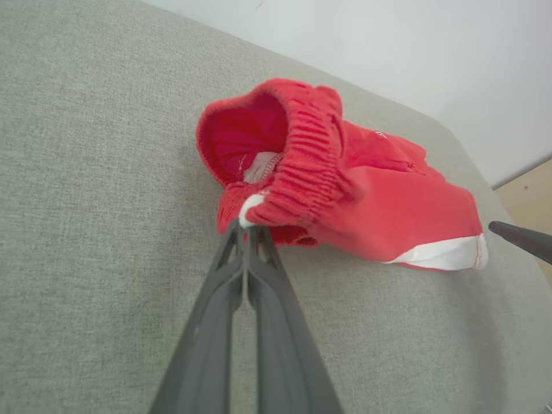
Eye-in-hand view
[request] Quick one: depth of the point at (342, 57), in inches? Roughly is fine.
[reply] 24 in
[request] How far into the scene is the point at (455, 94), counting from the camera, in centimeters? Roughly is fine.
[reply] 77 cm
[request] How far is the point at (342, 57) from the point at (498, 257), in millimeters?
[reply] 467 mm
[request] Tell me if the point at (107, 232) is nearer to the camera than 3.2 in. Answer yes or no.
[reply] No
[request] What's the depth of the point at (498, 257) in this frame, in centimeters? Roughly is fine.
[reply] 39 cm
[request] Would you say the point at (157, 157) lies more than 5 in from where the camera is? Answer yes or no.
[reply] Yes
